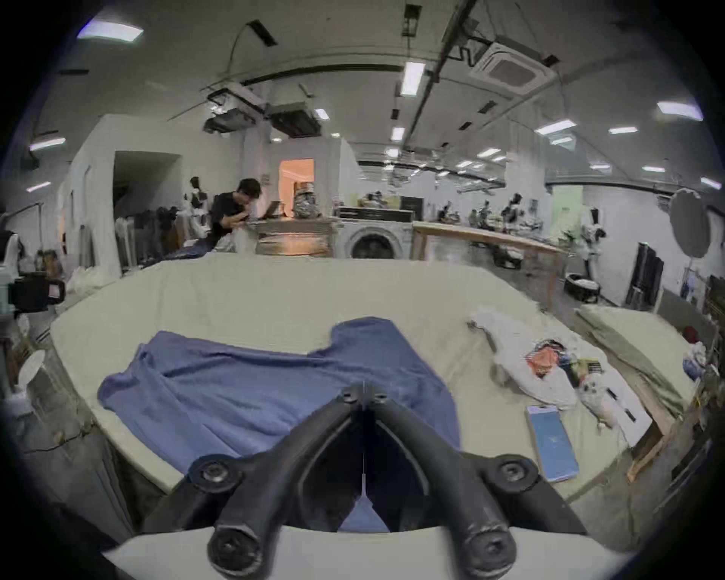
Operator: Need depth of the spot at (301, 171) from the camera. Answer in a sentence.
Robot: Seen from the camera, the spot at (301, 171) lies at a depth of 5.85 m.
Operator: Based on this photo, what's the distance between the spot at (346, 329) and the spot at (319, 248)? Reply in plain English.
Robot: Straight-line distance, the spot at (346, 329) to the spot at (319, 248): 1.55 m.
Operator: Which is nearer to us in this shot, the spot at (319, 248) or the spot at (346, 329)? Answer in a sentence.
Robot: When the spot at (319, 248) and the spot at (346, 329) are compared by distance to the camera, the closer is the spot at (346, 329).
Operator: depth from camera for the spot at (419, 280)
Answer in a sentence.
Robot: The spot at (419, 280) sits 0.86 m from the camera.
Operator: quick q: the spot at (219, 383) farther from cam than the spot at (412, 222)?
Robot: nope
